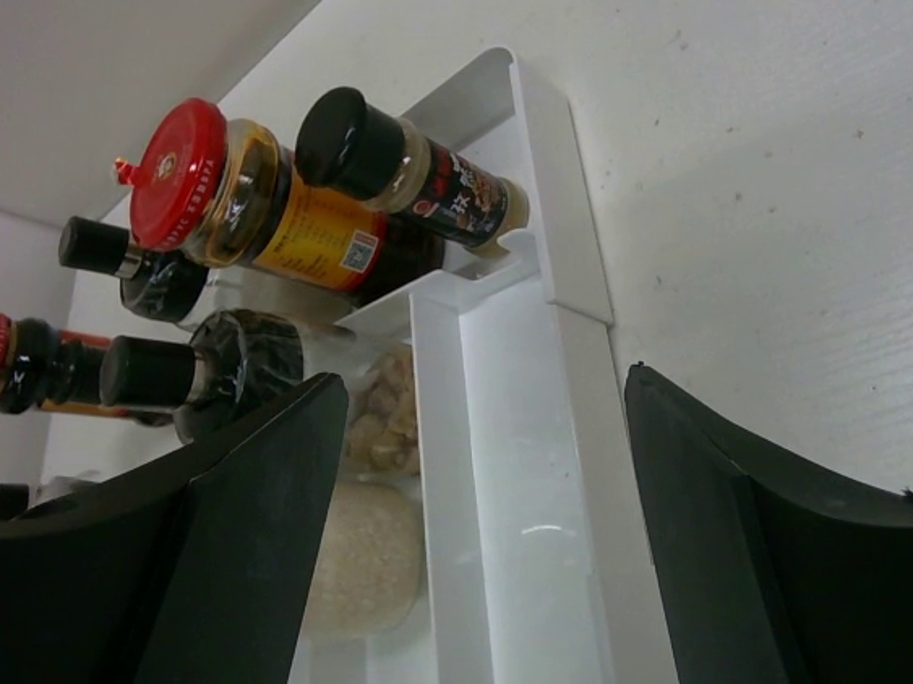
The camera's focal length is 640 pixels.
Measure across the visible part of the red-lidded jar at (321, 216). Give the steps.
Actual size ≈ 14.4 cm
Edges: (139, 164), (443, 252)
Apparent size = √((443 − 139)² + (252 − 164)²) = 316 px
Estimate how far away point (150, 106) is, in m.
0.647
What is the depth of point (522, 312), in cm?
29.4
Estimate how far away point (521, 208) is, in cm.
30.7
